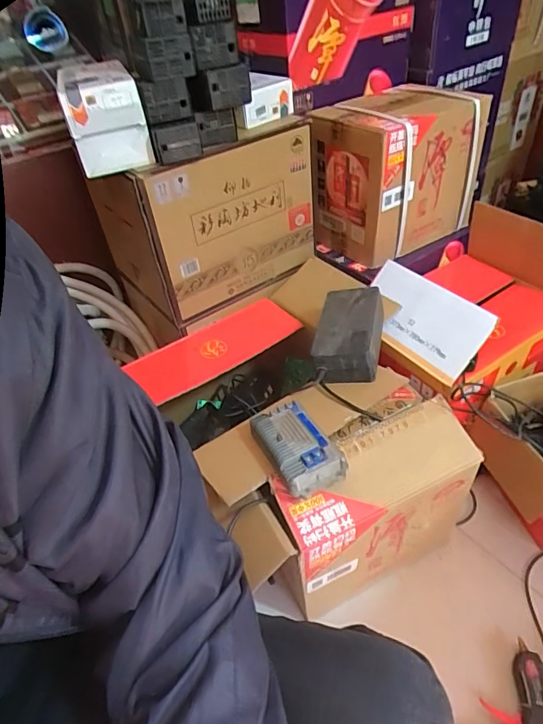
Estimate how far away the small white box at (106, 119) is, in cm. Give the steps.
Endpoints: (89, 64), (119, 173)
Actual span ≈ 19.3 cm
Span in pixels = √((119 − 89)² + (173 − 64)²) = 113 px
Focal length ≈ 460 px
Distance = focal length × actual span / span in pixels = 460 × 19.3 / 113 = 78.6 cm
